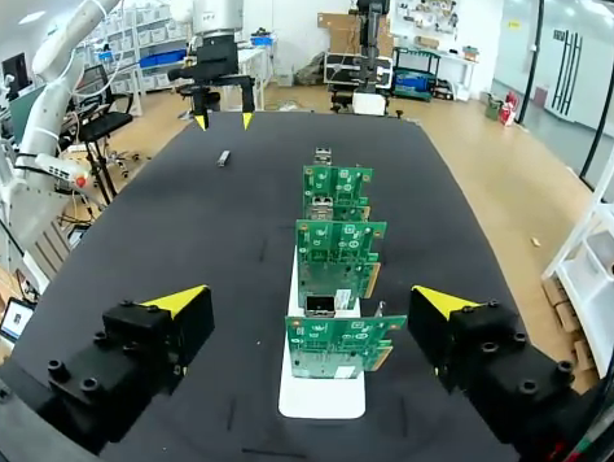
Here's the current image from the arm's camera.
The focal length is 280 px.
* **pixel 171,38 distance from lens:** 318 cm
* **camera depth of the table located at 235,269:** 35 cm
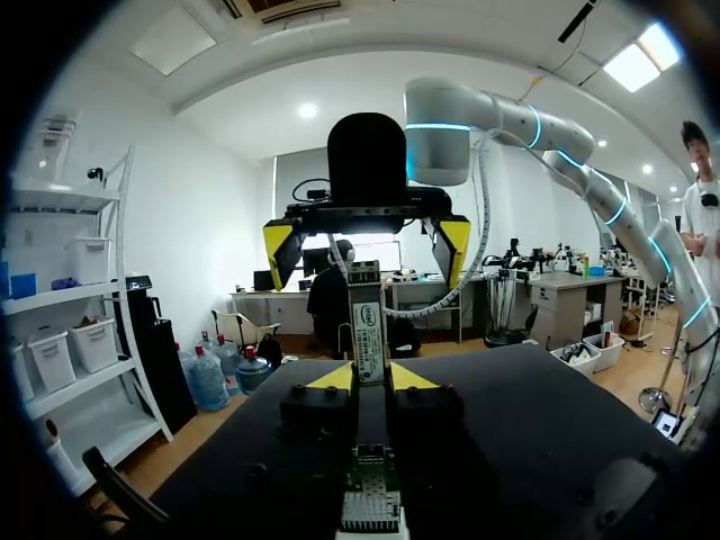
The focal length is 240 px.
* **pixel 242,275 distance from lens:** 265 cm
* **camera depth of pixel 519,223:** 261 cm
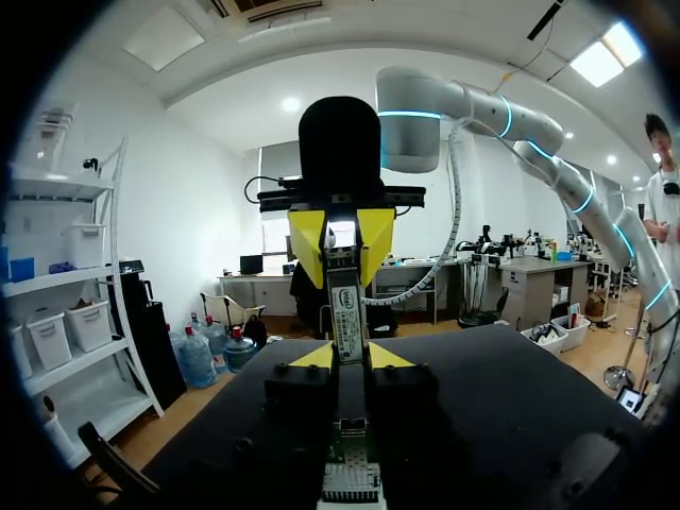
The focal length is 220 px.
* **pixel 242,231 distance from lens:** 302 cm
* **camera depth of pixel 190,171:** 185 cm
